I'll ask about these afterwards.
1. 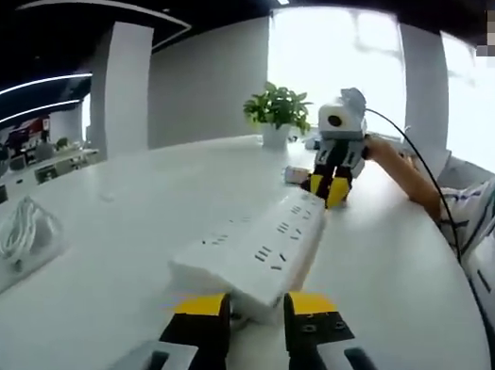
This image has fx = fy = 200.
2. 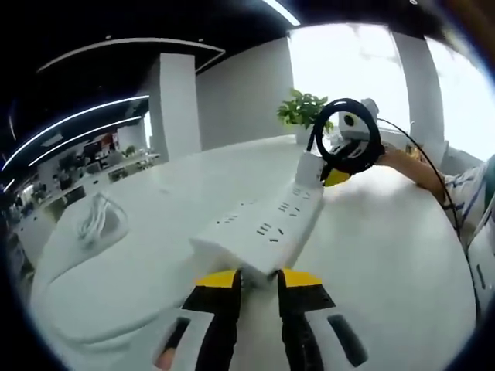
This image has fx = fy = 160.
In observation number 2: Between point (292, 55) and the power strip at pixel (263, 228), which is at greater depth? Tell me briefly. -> point (292, 55)
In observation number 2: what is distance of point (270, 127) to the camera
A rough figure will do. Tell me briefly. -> The camera is 2522 mm from point (270, 127).
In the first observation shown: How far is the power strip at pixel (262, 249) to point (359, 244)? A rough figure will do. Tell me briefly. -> I get 126 mm.
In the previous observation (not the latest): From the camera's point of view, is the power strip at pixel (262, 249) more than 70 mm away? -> yes
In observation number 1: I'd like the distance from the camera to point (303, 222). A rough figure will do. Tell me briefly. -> Depth: 197 mm.
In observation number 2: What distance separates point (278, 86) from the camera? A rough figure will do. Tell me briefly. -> Close to 2155 mm.
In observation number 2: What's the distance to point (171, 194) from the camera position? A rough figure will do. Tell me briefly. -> About 322 mm.
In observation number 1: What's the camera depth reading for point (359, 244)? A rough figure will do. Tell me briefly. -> The camera is 194 mm from point (359, 244).
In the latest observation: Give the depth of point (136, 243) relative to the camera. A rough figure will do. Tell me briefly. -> Estimated at 166 mm.
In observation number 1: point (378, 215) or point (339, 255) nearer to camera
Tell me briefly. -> Point (339, 255) is closer.
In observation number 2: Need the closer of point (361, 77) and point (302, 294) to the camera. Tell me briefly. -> The closer one is point (302, 294).
